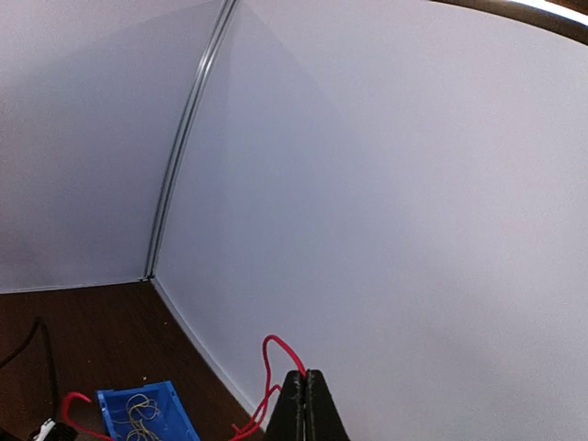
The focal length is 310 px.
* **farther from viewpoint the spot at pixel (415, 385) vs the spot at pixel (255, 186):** the spot at pixel (255, 186)
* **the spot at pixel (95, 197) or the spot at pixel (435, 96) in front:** the spot at pixel (435, 96)
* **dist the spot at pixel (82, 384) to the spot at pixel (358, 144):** 29.8 inches
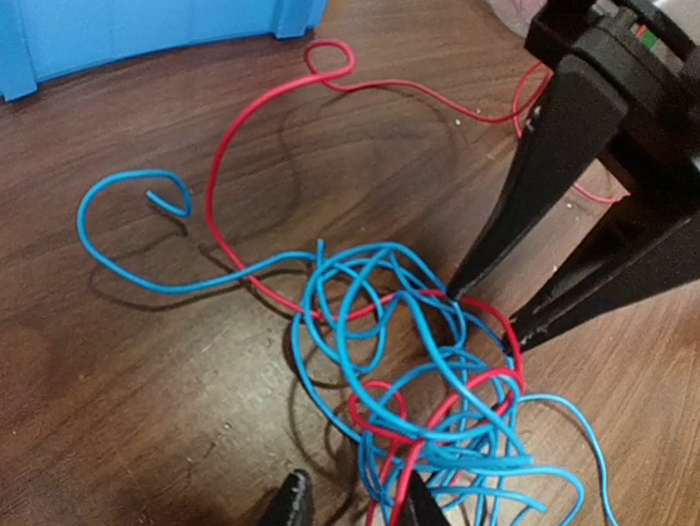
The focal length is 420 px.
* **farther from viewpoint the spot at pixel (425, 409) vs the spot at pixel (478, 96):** the spot at pixel (478, 96)
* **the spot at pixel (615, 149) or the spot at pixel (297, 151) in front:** the spot at pixel (615, 149)
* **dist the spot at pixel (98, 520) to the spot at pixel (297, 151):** 5.9 inches
